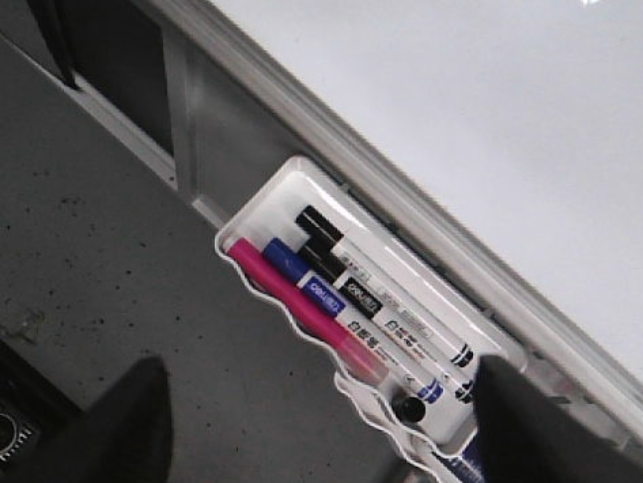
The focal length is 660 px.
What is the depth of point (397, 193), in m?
0.282
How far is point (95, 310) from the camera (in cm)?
102.0
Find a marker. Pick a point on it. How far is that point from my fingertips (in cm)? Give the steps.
Where the fingertips would meet: at (335, 403), depth ≈ 11.7 cm
Marker: at (360, 362), depth ≈ 41.4 cm
Forward = object depth − fingertip depth = 41.4 − 11.7 = 29.7 cm
Right of the fingertips ≈ 1.7 cm
Down from the fingertips ≈ 5.5 cm
Total distance = √(forward² + right² + down²) = √(29.7² + 1.7² + 5.5²) = 30.3 cm
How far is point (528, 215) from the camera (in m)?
0.265
